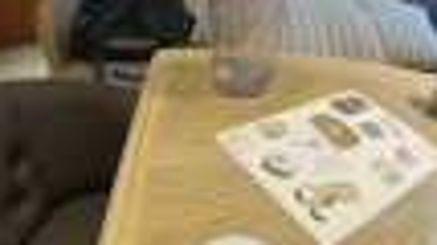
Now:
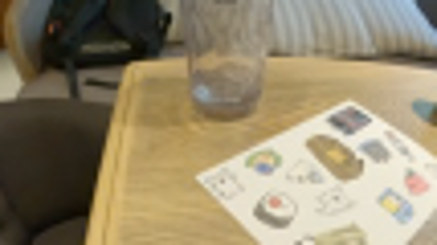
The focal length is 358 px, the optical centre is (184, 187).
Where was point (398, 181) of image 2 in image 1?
[390, 154]
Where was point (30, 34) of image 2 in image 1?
[61, 26]
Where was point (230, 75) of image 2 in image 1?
[247, 59]
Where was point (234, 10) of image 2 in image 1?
[253, 2]
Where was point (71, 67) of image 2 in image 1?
[99, 59]
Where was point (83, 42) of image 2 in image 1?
[111, 37]
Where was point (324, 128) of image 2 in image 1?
[327, 109]
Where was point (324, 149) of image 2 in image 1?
[325, 124]
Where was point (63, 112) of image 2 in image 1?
[92, 93]
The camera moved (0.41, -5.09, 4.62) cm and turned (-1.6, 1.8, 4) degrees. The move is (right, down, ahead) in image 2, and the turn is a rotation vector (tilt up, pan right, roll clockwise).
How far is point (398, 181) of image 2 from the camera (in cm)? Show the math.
Same point in image 1: (390, 154)
Lens distortion: too large to triangulate
Estimated depth ≈ 27.8 cm
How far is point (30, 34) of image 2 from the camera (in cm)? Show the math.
Same point in image 1: (61, 26)
Lens distortion: too large to triangulate
Estimated depth ≈ 94.0 cm
